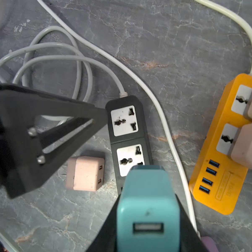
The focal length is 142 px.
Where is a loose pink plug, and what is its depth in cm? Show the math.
Location: (85, 173)
Endpoints: (67, 171), (103, 174)
Span in the image = sqrt((103 - 67)**2 + (174 - 171)**2) = 36 px
Real span ~ 5.0 cm
Distance from the camera = focal length * real span / span in the image = 142 * 5.0 / 36 = 19.7 cm
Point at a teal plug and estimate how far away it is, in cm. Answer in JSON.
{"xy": [147, 207], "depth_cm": 5.7}
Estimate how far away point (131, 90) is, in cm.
22.9
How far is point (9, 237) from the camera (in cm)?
23.0
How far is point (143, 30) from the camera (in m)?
0.237
